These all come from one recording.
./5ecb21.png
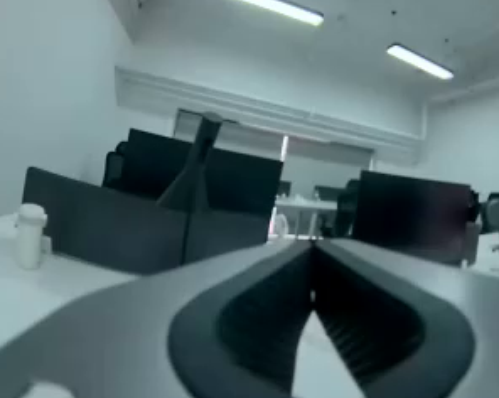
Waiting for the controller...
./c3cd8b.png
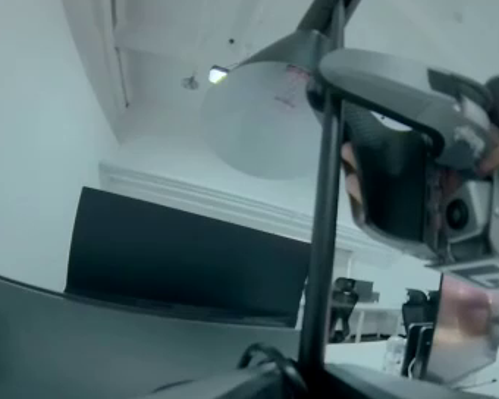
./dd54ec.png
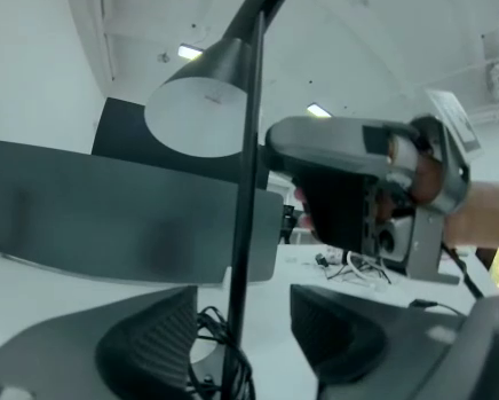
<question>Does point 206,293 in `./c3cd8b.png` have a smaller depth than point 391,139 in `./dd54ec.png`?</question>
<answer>no</answer>
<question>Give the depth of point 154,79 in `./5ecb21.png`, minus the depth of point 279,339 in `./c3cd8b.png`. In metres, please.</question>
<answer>2.88 metres</answer>
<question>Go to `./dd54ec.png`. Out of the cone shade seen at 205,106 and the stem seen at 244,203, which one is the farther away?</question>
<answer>the cone shade</answer>
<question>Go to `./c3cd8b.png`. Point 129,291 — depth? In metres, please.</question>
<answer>about 0.48 metres</answer>
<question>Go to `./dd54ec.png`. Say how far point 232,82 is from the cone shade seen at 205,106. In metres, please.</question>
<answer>about 0.04 metres</answer>
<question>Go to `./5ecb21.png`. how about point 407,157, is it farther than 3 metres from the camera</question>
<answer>yes</answer>
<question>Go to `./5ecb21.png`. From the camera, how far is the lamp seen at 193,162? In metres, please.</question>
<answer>about 0.59 metres</answer>
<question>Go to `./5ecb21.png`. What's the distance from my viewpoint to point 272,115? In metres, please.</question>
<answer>about 3.75 metres</answer>
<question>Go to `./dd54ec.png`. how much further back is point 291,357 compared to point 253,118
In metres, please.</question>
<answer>about 0.06 metres</answer>
